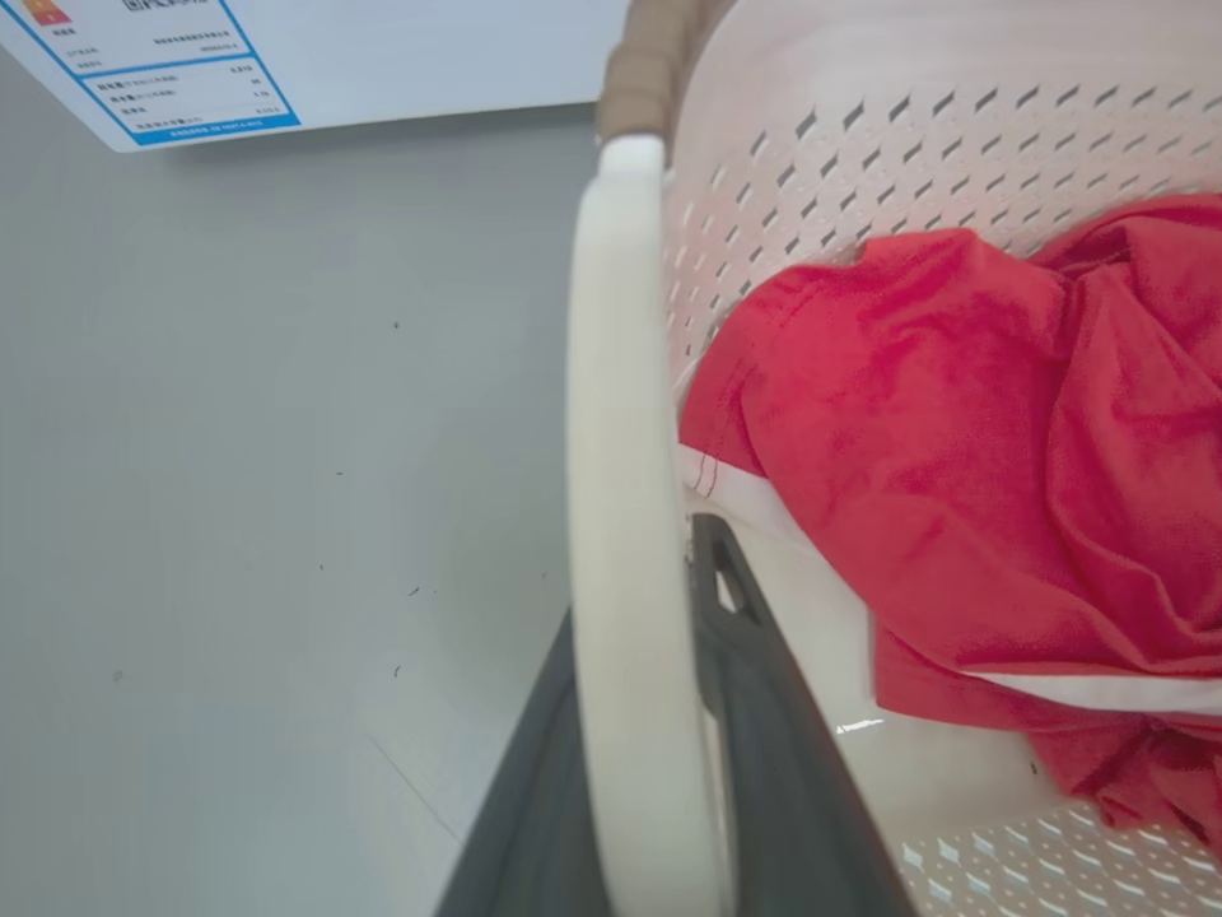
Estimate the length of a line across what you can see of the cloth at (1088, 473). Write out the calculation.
Physical size ≈ 18.1 cm
Opposite edges: (1088, 226), (1088, 797)
Apparent size = 797 − 226 = 571 px
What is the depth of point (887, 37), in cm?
14.2
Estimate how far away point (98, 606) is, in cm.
22.2
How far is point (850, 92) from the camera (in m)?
0.16
